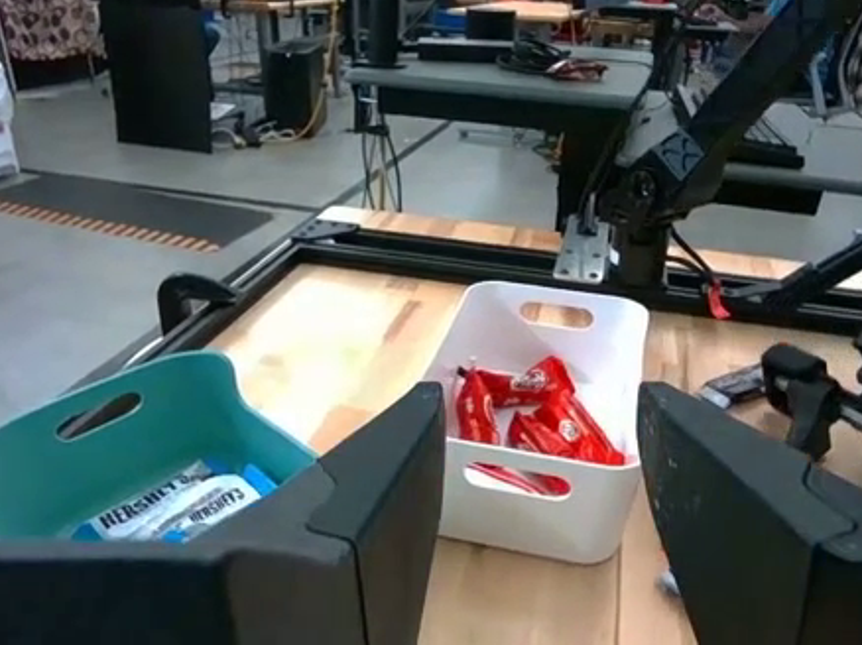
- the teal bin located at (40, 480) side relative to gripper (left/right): left
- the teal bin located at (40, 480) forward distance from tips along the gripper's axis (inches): 7.6
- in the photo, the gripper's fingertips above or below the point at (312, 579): above
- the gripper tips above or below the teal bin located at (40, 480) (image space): above
